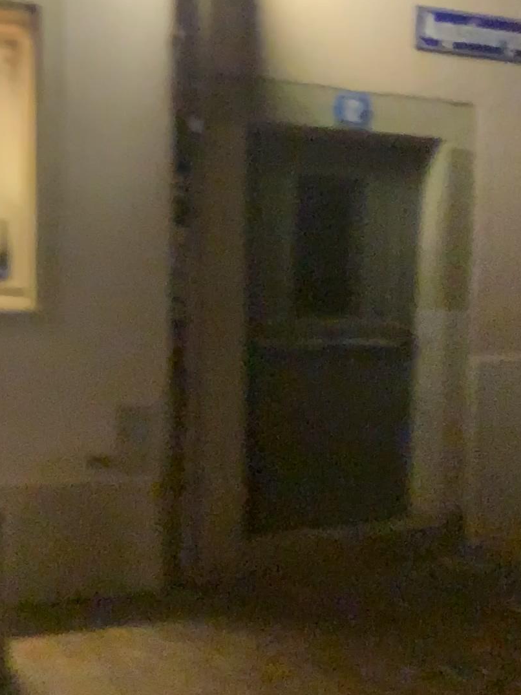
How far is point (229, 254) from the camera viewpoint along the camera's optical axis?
15.7 feet

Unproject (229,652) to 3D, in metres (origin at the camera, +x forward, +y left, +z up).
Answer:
(3.89, 0.12, -1.12)

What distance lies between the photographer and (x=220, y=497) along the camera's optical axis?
4.87m

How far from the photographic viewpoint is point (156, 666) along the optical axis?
3.73 metres

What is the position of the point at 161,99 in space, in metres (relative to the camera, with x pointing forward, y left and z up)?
(4.53, 0.43, 1.08)

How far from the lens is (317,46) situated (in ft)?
15.9

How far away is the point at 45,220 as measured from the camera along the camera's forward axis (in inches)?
170

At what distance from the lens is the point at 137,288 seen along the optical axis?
4533 millimetres

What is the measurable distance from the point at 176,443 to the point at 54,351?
0.71m

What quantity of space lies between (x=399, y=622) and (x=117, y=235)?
198 cm

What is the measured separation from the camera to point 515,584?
4749 mm

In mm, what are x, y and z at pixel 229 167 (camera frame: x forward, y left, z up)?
(4749, 142, 822)

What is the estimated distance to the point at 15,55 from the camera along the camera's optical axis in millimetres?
4321

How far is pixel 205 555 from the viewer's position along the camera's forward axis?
15.8 ft
